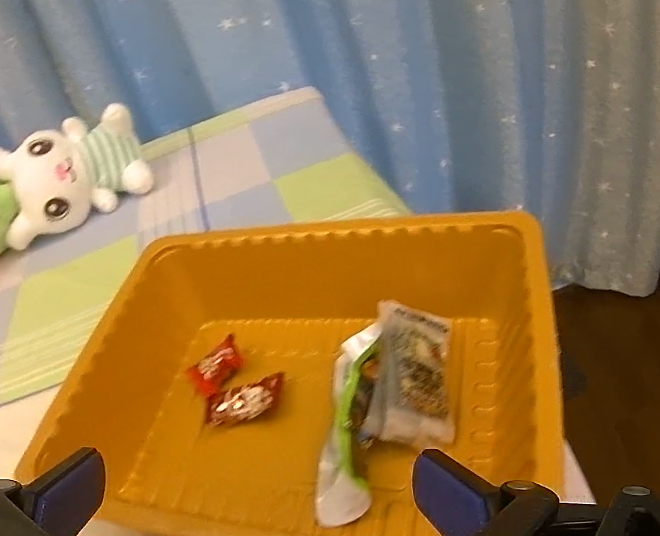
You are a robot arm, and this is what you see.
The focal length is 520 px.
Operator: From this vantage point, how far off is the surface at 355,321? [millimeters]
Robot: 365 mm from the camera.
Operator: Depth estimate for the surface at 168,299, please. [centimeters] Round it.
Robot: Looks like 38 cm.
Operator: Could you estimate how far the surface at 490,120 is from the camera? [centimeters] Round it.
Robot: Its depth is about 85 cm.
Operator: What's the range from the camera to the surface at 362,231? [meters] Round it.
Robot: Around 0.34 m.
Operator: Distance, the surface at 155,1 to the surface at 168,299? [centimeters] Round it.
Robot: My estimate is 53 cm.
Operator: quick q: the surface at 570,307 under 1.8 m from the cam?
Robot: yes
